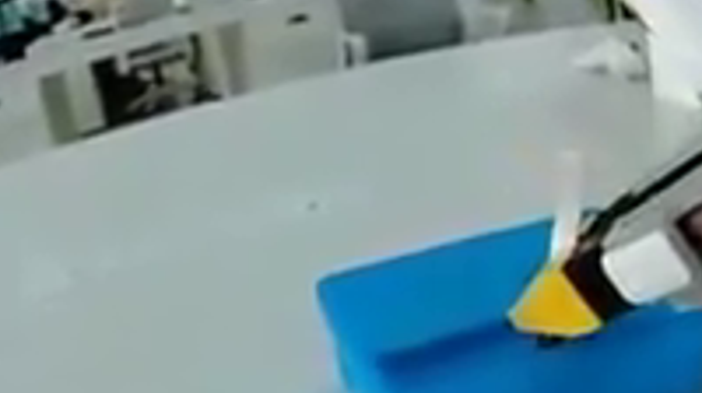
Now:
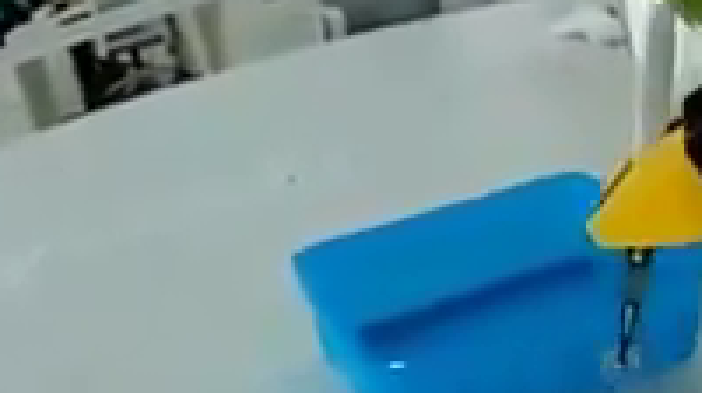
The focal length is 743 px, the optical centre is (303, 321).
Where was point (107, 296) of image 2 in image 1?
[126, 315]
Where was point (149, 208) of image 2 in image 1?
[169, 229]
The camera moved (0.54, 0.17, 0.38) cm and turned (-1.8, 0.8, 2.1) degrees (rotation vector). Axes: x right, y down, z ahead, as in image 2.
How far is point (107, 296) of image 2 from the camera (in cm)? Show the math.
Same point in image 1: (126, 315)
Lens distortion: small
With the camera's turn undone = (126, 315) rotated by (1.8, -0.8, -2.1) degrees = (114, 298)
Disparity in x = 114 - 107 = 7 px, too small to triangulate
Depth by eye ≈ 50.4 cm
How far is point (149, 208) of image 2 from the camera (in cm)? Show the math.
Same point in image 1: (169, 229)
Lens distortion: small
With the camera's turn undone = (169, 229) rotated by (1.8, -0.8, -2.1) degrees = (154, 210)
Disparity in x = 154 - 149 = 5 px, too small to triangulate
Depth by eye ≈ 63.1 cm
